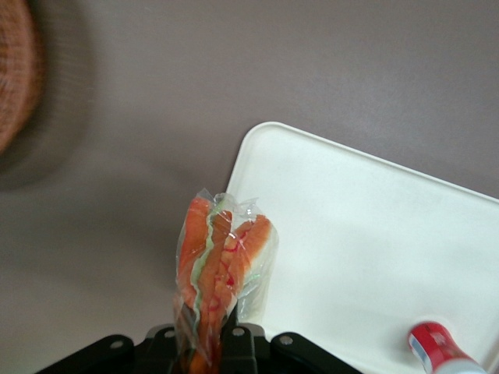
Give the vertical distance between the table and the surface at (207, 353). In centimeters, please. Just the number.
24.9
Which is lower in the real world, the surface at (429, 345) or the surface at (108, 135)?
surface at (108, 135)
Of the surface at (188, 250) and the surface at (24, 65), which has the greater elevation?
surface at (188, 250)
